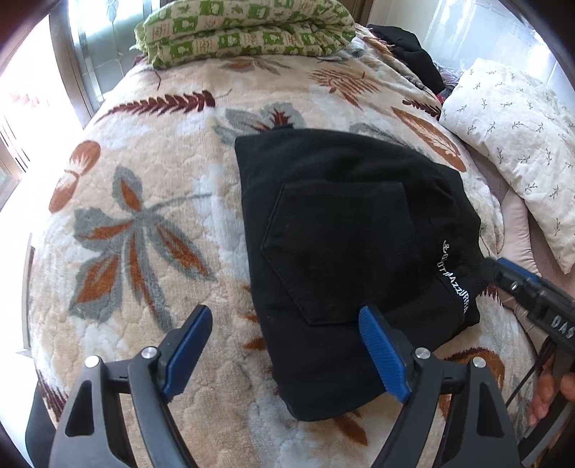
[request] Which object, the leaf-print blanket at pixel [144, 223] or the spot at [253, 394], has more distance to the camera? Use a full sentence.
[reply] Between the spot at [253, 394] and the leaf-print blanket at pixel [144, 223], the one that lies farther from the camera is the leaf-print blanket at pixel [144, 223].
